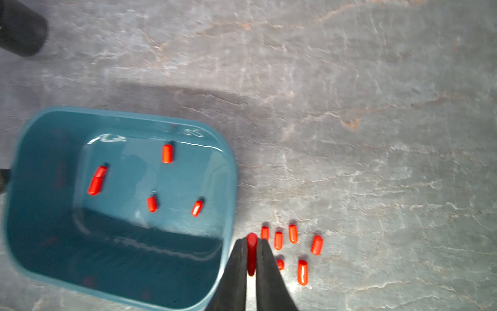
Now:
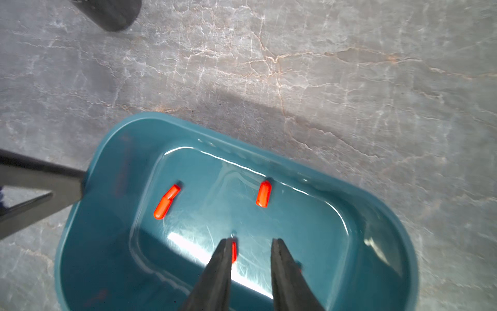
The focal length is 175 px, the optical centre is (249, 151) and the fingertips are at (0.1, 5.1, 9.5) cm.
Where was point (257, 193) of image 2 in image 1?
[162, 154]
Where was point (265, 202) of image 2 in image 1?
[169, 159]
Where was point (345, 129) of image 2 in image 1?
[220, 89]
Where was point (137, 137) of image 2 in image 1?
[52, 132]
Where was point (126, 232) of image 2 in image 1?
[69, 212]
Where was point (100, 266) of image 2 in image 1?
[45, 236]
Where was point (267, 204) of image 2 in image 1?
[171, 160]
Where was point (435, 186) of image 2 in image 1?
[288, 115]
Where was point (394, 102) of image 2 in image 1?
[252, 58]
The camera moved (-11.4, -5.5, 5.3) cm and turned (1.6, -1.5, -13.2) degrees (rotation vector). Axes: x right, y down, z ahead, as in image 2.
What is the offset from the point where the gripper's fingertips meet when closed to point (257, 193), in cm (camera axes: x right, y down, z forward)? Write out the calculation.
Same point in image 1: (162, 154)
Lens distortion: small
Without the rotation = (162, 154) rotated by (-1.6, 1.5, 13.2) degrees = (169, 140)
Parallax in x = 169 − 257 = -88 px
Pixels from centre = 169 − 249 = -80 px
Depth = (focal length × move right − pixels from centre × move ahead) / parallax = (175 × (-11.4) − (-80) × 5.3) / (-88) = (-1995 − (-424)) / (-88) = -1571 / (-88) = 17.9 cm
Right of the camera ≈ 0.8 cm
Down from the camera ≈ 4.0 cm
From the fingertips = (right, down, depth) − fingertips = (0.8, 4.0, 17.9) − (0.1, 5.1, 9.5) = (0.7, -1.1, 8.4) cm
Between the fingers? no
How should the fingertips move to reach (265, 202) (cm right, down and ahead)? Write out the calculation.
Same point in image 1: (169, 159)
Lens distortion: small
Without the rotation = (169, 159) rotated by (-1.6, 1.5, 13.2) degrees = (174, 146)
Parallax in x = 174 − 265 = -91 px
Pixels from centre = 174 − 249 = -75 px
Depth = (focal length × move right − pixels from centre × move ahead) / parallax = (175 × (-11.4) − (-75) × 5.3) / (-91) = (-1995 − (-397.5)) / (-91) = -1597.5 / (-91) = 17.6 cm
Right of the camera ≈ 1.6 cm
Down from the camera ≈ 4.8 cm
From the fingertips = (right, down, depth) − fingertips = (1.6, 4.8, 17.6) − (0.1, 5.1, 9.5) = (1.5, -0.3, 8.1) cm
Between the fingers? no
